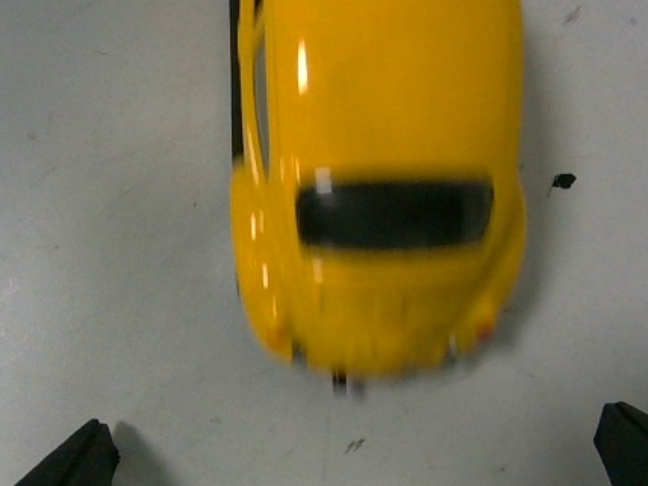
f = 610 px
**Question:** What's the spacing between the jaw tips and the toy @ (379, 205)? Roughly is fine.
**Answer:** The fingertips are 4 centimeters from the toy @ (379, 205).

